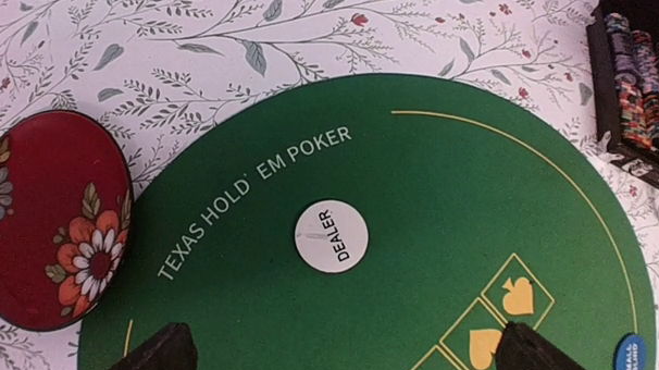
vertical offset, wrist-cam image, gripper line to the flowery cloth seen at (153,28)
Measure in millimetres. Up 70 mm.
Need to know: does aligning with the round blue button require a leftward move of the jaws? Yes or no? No.
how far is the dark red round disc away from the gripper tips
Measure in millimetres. 229 mm.
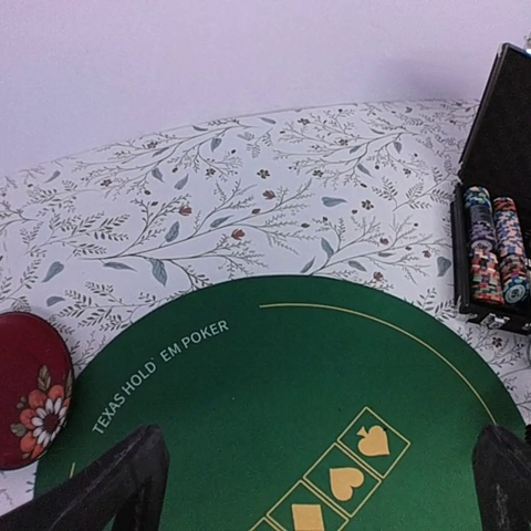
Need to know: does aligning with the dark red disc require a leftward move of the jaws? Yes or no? Yes.
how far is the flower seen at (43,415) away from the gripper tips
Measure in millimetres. 309 mm.
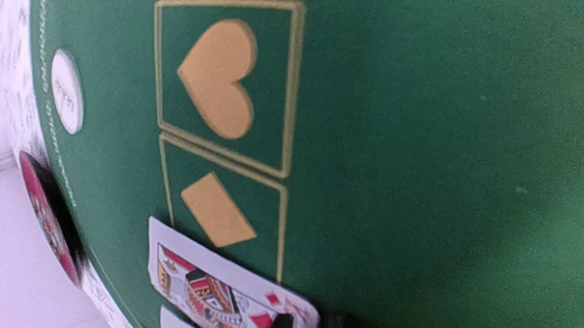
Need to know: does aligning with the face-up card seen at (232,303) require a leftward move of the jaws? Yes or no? Yes.
